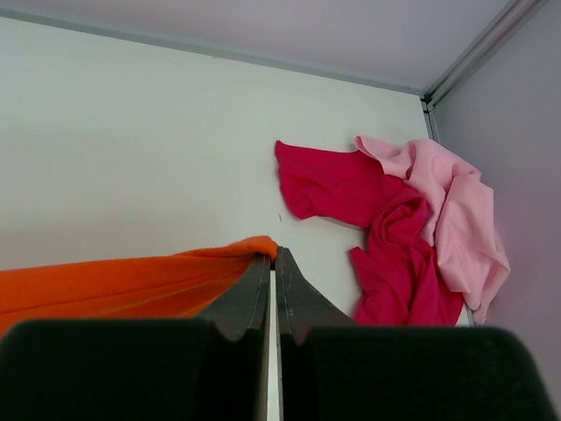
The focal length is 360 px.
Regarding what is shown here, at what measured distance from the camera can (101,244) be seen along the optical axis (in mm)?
436

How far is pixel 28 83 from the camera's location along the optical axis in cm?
49.4

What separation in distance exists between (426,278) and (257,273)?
0.427 meters

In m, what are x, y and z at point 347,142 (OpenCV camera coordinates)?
(0.113, -0.115, 0.614)

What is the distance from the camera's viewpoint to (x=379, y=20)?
59.5 cm

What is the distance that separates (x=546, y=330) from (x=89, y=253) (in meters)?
0.610

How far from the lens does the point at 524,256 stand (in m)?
0.535

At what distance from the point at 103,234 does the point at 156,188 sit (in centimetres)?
8.9

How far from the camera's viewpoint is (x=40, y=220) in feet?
1.403

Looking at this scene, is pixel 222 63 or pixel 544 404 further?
pixel 222 63

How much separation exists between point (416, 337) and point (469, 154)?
0.714 meters

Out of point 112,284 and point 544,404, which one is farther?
point 112,284

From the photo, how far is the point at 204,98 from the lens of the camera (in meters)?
0.566

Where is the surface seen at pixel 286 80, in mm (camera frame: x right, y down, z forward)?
(10, -227, 632)

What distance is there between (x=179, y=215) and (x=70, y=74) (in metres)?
0.270

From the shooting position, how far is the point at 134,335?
0.033 meters

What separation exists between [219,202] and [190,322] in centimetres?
47.5

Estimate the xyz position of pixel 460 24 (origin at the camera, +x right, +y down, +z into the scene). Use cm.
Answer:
(30.4, -31.3, 60.8)

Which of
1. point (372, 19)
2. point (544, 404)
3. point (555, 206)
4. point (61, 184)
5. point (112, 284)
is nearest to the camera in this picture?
point (544, 404)

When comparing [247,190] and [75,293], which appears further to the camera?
[247,190]

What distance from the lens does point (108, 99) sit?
0.518 meters

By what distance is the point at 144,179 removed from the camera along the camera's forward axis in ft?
1.590

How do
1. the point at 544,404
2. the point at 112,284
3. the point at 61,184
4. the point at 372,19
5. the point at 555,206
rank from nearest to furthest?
the point at 544,404, the point at 112,284, the point at 61,184, the point at 555,206, the point at 372,19
